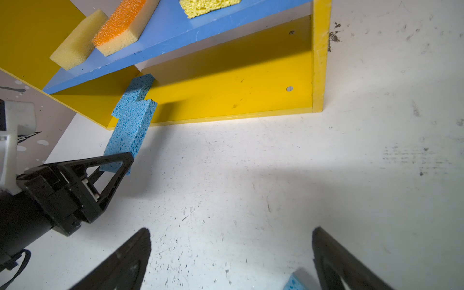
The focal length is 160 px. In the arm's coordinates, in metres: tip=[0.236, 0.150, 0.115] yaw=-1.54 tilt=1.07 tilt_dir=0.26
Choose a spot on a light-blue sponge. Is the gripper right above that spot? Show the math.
Light-blue sponge: pixel (134, 111)
Spot straight below the gripper: (269, 244)
Error right in the picture ≈ -0.196 m
Error up in the picture ≈ 0.184 m
Picture right, in the arm's axes = (cos(yaw), sin(yaw)) = (cos(-1.54), sin(-1.54)) = (0.031, -1.000)
Picture up, in the arm's axes = (-sin(yaw), cos(yaw)) = (1.000, 0.031)
Move = error right × picture right + error up × picture up = -0.196 × (0.031, -1.000) + 0.184 × (1.000, 0.031) = (0.178, 0.202) m
Goal = tip + move = (0.236, 0.150) + (0.178, 0.202) = (0.414, 0.352) m
Length of the move = √(0.178² + 0.202²) = 0.269 m
Lined up (within 0.02 m)? 0.269 ≥ 0.02, so no
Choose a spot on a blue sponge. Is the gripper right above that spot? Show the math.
Blue sponge: pixel (136, 92)
Spot straight below the gripper: (269, 244)
Error right in the picture ≈ -0.294 m
Error up in the picture ≈ 0.313 m
Picture right, in the arm's axes = (cos(yaw), sin(yaw)) = (cos(-1.54), sin(-1.54)) = (0.031, -1.000)
Picture up, in the arm's axes = (-sin(yaw), cos(yaw)) = (1.000, 0.031)
Move = error right × picture right + error up × picture up = -0.294 × (0.031, -1.000) + 0.313 × (1.000, 0.031) = (0.304, 0.304) m
Goal = tip + move = (0.236, 0.150) + (0.304, 0.304) = (0.540, 0.454) m
Length of the move = √(0.304² + 0.304²) = 0.430 m
Lined up (within 0.02 m)? 0.430 ≥ 0.02, so no
